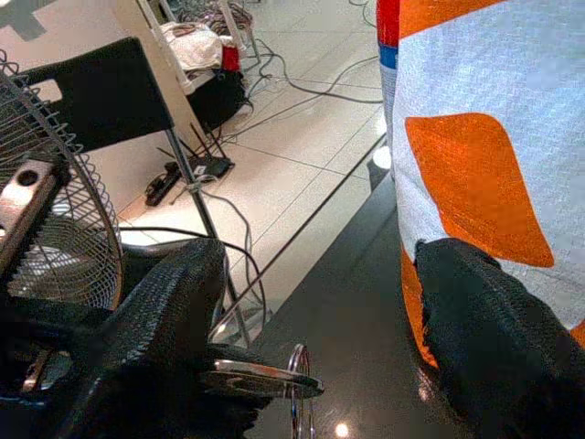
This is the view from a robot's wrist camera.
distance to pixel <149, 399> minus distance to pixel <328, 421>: -196 millimeters
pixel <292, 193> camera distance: 1247 millimeters
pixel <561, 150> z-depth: 103 millimeters
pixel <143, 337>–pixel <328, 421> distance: 237 millimeters
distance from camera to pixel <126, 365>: 59 millimeters
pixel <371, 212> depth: 380 millimeters
